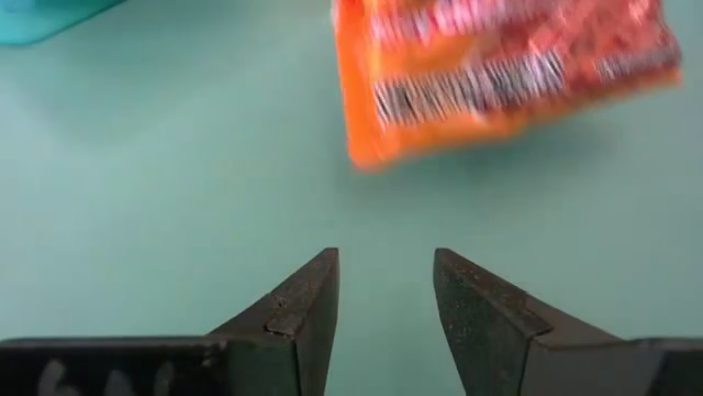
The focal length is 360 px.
Question: How far back is the point at (x=259, y=30) relative to the point at (x=316, y=164), as seen by the camera (centimeters)? Number only.
Answer: 4.3

Question: In three-dimensional space, how far apart are the point at (x=321, y=197) and the point at (x=316, y=164) (centimeters)? Number only.
Answer: 1.8

Question: Identify whichever of the point at (x=270, y=131) and the point at (x=345, y=243) lies farther from the camera.
Answer: point at (x=270, y=131)

Question: distance from the point at (x=194, y=266) to the point at (x=479, y=121) (centimeters)? Number only.
Answer: 11.9

Question: How much distance separates the camera from the point at (x=194, y=266) (centimeters)? Number only.
Answer: 13.8

Question: For the point at (x=479, y=121) and the point at (x=321, y=197), whose distance to the camera is larger?
Answer: point at (x=321, y=197)

